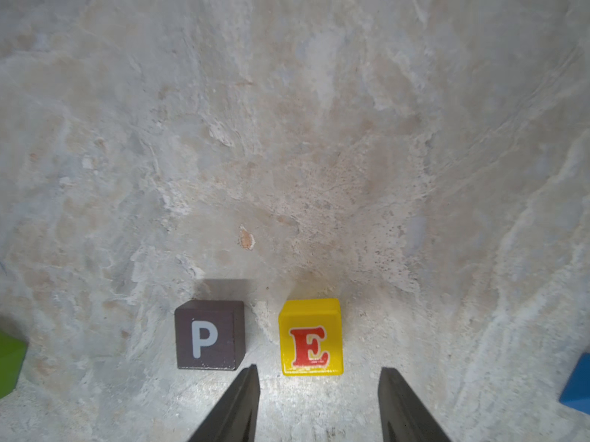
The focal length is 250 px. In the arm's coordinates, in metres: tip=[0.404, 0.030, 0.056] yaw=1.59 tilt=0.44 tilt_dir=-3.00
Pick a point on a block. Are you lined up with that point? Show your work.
Block: pixel (310, 318)
Where the gripper would land: (322, 351)
Error right in the picture: about -0.006 m
Error up in the picture: about 0.015 m
Picture right, in the arm's axes = (cos(yaw), sin(yaw)) = (cos(1.59), sin(1.59)) = (-0.019, 1.000)
Picture up, in the arm's axes = (-sin(yaw), cos(yaw)) = (-1.000, -0.019)
Move = error right * picture right + error up * picture up = -0.006 * (-0.019, 1.000) + 0.015 * (-1.000, -0.019) = (-0.015, -0.006) m
New position = tip + move = (0.404, 0.030) + (-0.015, -0.006) = (0.389, 0.024) m
Length of the move = sqrt((-0.015)^2 + (-0.006)^2) = 0.016 m
Lined up (within 0.02 m)? 0.016 < 0.02, so yes
